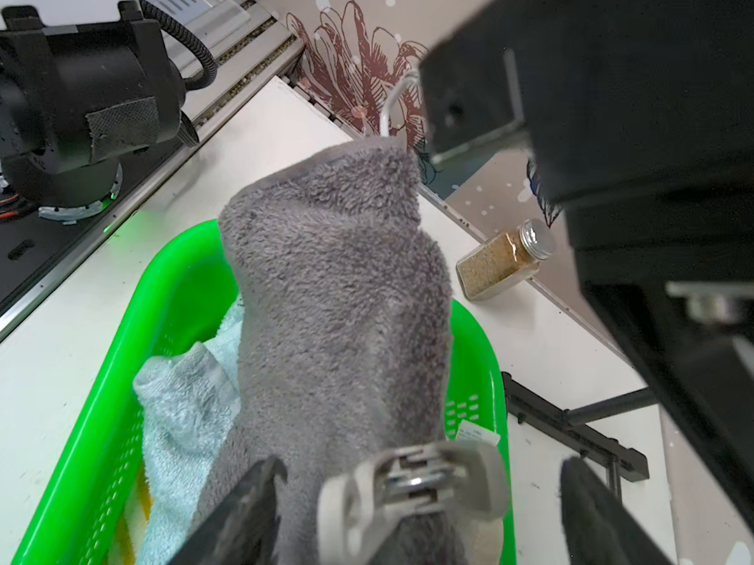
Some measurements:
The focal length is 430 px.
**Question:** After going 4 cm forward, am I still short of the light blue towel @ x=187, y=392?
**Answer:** Yes

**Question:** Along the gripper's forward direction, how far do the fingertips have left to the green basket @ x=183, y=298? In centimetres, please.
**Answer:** 15.2

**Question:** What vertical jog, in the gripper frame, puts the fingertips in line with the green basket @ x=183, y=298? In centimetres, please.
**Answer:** 6.0 down

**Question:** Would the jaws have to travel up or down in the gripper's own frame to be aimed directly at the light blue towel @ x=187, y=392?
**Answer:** down

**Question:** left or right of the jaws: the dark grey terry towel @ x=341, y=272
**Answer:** left

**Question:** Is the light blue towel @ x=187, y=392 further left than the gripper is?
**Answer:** Yes

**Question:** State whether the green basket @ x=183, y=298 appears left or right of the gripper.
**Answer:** left

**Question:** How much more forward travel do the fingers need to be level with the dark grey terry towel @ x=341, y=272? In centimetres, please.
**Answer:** 6.1

